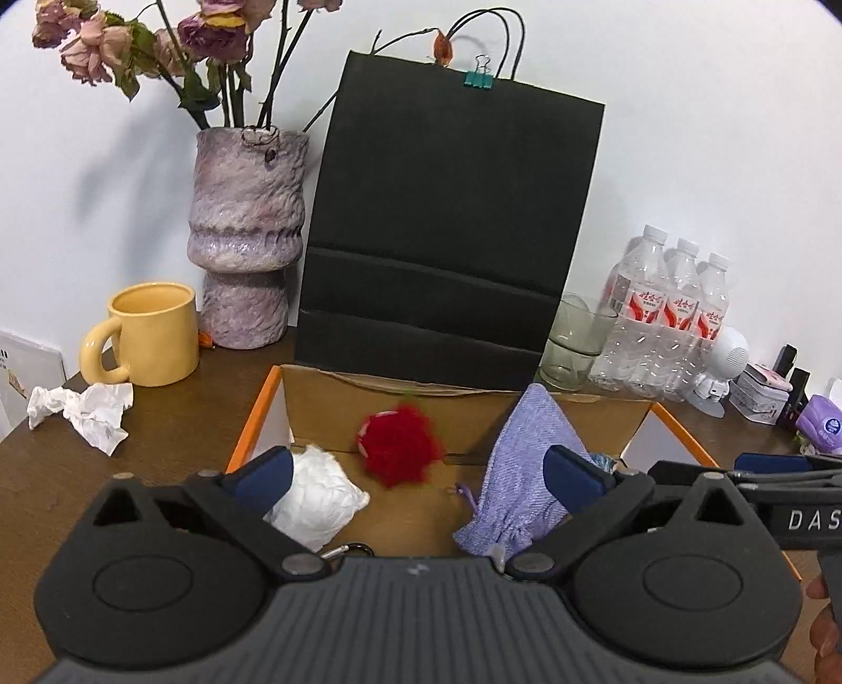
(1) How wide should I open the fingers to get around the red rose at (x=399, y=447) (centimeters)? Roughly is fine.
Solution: 5 centimetres
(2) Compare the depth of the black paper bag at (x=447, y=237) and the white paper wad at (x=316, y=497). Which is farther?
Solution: The black paper bag
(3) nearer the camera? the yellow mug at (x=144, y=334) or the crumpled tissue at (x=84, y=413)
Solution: The crumpled tissue
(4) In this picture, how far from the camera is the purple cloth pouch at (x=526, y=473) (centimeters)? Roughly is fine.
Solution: 23 centimetres
